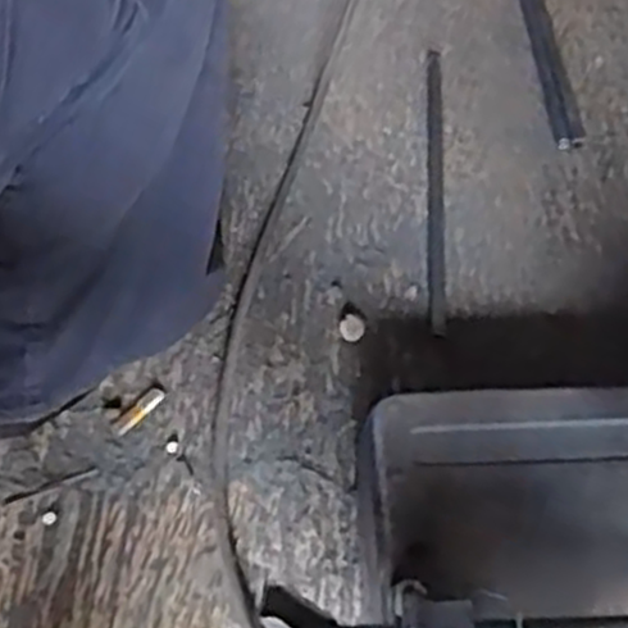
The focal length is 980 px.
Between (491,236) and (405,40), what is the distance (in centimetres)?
23.8

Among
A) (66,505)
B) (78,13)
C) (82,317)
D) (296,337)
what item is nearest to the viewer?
(78,13)

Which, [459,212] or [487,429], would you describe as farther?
[459,212]

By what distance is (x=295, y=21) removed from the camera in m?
0.918

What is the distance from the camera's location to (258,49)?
0.897 metres

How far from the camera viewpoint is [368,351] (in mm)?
719

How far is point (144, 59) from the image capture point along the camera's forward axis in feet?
1.396

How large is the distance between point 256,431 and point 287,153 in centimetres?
26.3

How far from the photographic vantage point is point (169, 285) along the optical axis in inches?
23.64

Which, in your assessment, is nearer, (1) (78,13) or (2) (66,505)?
(1) (78,13)

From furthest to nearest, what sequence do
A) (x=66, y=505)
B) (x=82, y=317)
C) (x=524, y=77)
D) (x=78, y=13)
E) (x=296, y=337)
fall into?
(x=524, y=77), (x=296, y=337), (x=66, y=505), (x=82, y=317), (x=78, y=13)

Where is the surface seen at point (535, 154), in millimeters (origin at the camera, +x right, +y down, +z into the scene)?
(183, -133, 812)

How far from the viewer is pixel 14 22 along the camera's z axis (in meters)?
0.366

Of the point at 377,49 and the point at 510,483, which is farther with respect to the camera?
the point at 377,49

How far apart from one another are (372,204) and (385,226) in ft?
0.082

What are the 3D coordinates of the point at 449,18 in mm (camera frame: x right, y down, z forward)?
(127, -277, 902)

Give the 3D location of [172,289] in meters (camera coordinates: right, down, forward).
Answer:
(-0.089, -0.016, 0.608)

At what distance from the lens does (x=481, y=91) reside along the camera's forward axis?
2.826ft

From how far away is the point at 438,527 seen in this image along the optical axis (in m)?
0.571

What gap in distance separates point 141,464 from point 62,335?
0.133 m

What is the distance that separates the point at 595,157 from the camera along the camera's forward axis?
0.813 metres

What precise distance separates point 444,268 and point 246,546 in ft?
0.854

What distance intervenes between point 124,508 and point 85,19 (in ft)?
1.205
